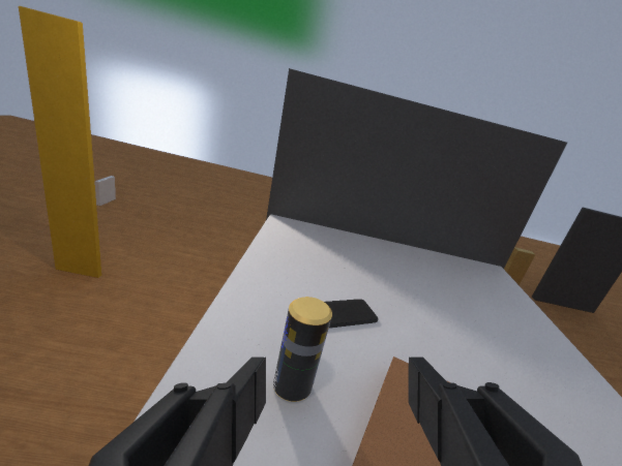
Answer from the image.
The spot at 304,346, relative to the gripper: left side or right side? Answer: left
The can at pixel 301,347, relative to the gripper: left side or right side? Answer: left
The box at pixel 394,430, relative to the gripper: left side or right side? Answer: right
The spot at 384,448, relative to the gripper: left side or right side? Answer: right
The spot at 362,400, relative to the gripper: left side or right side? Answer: right
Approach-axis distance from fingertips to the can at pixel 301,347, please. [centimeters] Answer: 23.1cm
